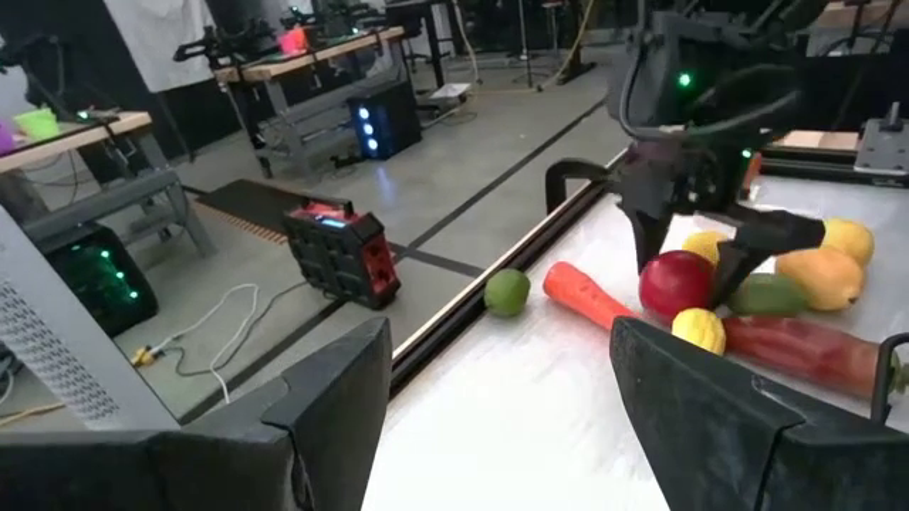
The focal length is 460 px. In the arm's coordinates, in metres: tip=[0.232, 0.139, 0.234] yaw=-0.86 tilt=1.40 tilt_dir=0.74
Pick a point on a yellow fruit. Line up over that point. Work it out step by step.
Yellow fruit: at (828, 274)
Going straight down, the gripper lands: below the image
Offset right in the image ≈ 0.284 m
Offset up in the image ≈ 0.253 m
Image right, in the arm's axes = (cos(yaw), sin(yaw)) = (cos(-0.86), sin(-0.86)) = (0.652, -0.758)
Image up, in the arm's axes = (-sin(yaw), cos(yaw)) = (0.758, 0.652)
Move = offset right × image right + offset up × image up = 0.284 × (0.652, -0.758) + 0.253 × (0.758, 0.652) = (0.377, -0.050) m
New position = tip + move = (0.232, 0.139) + (0.377, -0.050) = (0.609, 0.089) m
Length of the move = √(0.377² + (-0.050)²) = 0.380 m
Already lined up (within 0.02 m)? 0.380 ≥ 0.02, so no
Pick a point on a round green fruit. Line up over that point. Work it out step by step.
Round green fruit: at (506, 293)
Going straight down, the gripper lands: below the image
Offset right in the image ≈ 0.005 m
Offset up in the image ≈ 0.311 m
Image right, in the arm's axes = (cos(yaw), sin(yaw)) = (cos(-0.86), sin(-0.86)) = (0.652, -0.758)
Image up, in the arm's axes = (-sin(yaw), cos(yaw)) = (0.758, 0.652)
Move = offset right × image right + offset up × image up = 0.005 × (0.652, -0.758) + 0.311 × (0.758, 0.652) = (0.239, 0.199) m
New position = tip + move = (0.232, 0.139) + (0.239, 0.199) = (0.471, 0.338) m
Length of the move = √(0.239² + 0.199²) = 0.311 m
Already lined up (within 0.02 m)? 0.311 ≥ 0.02, so no
